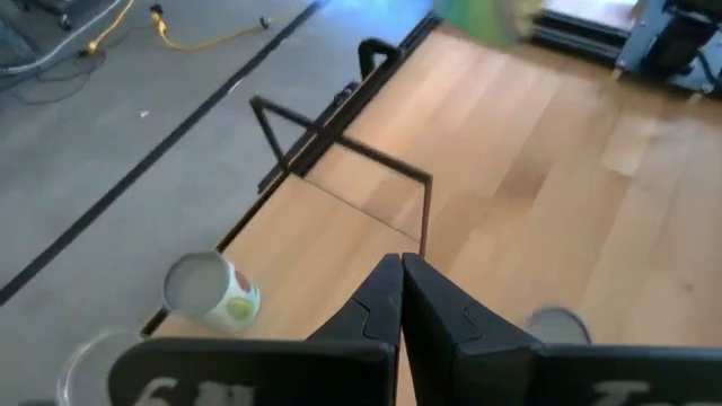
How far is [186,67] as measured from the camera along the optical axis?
2065mm

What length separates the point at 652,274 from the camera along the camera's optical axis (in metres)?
0.41

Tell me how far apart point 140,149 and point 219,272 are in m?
1.77

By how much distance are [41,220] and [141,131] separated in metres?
0.59

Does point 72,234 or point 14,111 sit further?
point 14,111

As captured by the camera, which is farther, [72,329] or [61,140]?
[61,140]

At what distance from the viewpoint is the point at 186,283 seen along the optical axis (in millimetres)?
335

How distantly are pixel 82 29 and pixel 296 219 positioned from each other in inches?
108.64

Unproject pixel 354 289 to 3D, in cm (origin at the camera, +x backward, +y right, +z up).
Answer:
(-39.9, -1.0, -9.0)

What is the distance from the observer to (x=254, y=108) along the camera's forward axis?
1.223ft

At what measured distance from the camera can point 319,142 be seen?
1.790ft

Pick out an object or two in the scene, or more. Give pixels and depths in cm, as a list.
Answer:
- can [217, 294]: 32.9 cm

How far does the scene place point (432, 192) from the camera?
0.50 metres

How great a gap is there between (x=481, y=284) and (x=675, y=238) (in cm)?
24.0

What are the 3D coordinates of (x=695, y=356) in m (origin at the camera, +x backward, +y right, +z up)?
(-0.035, 0.032, -0.014)

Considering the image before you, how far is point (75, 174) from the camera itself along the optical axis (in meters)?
1.75

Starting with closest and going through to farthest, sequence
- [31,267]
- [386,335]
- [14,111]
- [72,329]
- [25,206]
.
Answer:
1. [386,335]
2. [72,329]
3. [31,267]
4. [25,206]
5. [14,111]

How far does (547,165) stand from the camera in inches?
19.70
